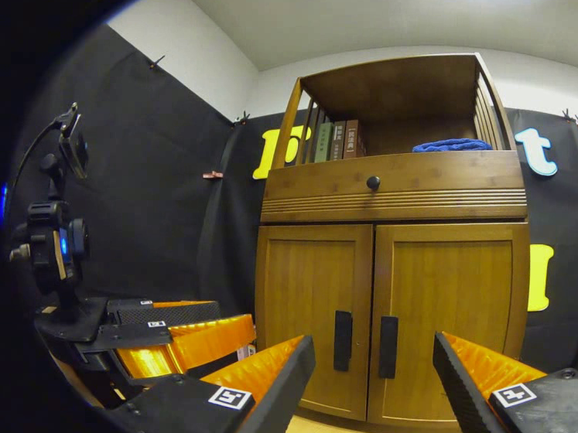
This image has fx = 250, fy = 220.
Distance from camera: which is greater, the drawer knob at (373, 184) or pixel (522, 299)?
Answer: The drawer knob at (373, 184).
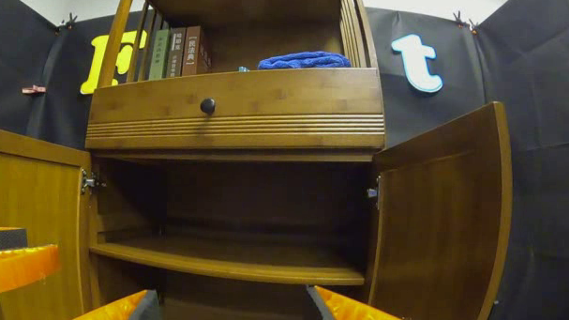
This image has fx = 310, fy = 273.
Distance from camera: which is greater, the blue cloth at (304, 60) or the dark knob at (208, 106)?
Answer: The blue cloth.
